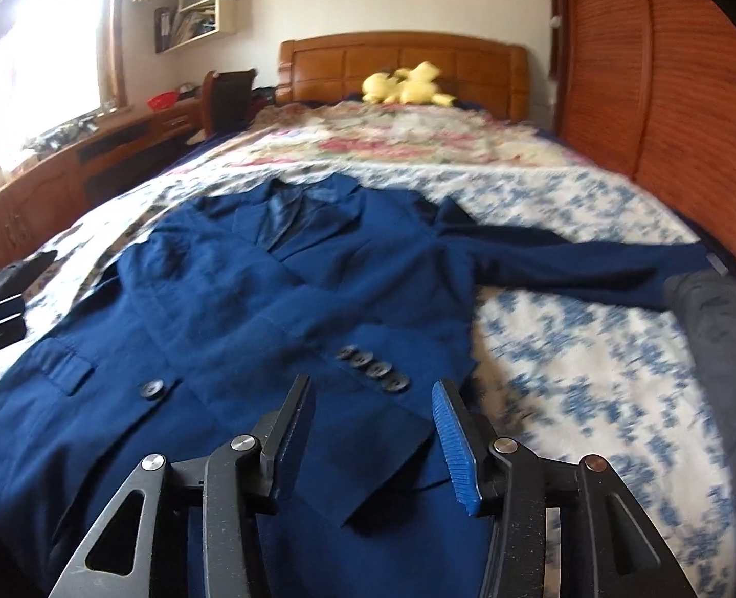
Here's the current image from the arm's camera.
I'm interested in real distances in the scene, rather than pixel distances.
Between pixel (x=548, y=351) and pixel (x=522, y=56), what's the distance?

1894 millimetres

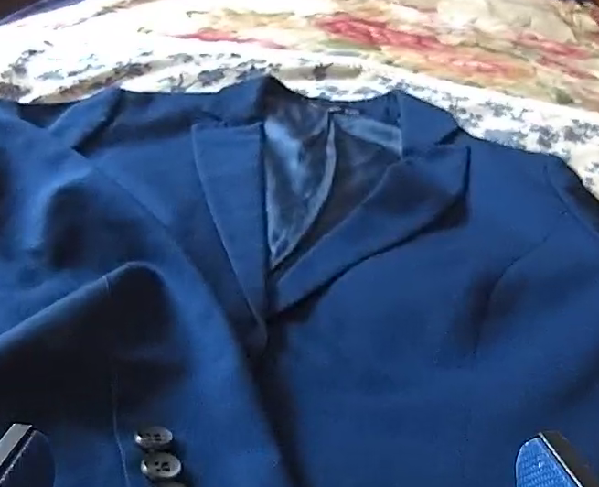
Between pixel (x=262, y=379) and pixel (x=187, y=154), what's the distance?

239 millimetres

